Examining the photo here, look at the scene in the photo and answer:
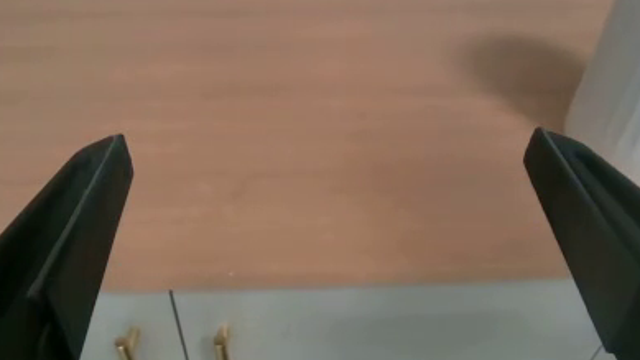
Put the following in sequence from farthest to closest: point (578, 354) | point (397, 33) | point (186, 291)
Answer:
point (397, 33), point (578, 354), point (186, 291)

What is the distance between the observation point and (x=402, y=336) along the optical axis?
43.0 cm

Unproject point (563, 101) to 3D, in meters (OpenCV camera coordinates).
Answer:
(0.245, -0.080, 0.552)

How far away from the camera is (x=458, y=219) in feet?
1.37

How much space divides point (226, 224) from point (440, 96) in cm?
26.9

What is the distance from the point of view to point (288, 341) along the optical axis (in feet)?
1.38

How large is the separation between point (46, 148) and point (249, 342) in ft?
0.82

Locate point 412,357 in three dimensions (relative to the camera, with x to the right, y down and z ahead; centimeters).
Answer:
(7.7, 14.9, 45.7)

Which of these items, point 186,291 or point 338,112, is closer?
point 186,291

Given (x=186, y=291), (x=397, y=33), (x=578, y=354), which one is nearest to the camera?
(x=186, y=291)

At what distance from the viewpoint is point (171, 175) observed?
17.45 inches

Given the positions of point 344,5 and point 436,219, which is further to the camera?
point 344,5

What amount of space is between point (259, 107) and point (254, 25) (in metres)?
0.18

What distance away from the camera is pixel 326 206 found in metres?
0.42

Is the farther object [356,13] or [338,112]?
[356,13]

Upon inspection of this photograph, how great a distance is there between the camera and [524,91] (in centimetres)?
56.4

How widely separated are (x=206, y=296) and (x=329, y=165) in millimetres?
158

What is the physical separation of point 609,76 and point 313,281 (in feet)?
0.90

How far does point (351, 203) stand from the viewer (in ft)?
1.40

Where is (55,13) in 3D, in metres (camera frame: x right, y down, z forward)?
(-0.347, -0.218, 0.677)

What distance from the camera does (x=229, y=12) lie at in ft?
2.26

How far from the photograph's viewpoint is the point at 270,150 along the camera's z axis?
473 mm

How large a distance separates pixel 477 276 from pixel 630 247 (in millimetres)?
294
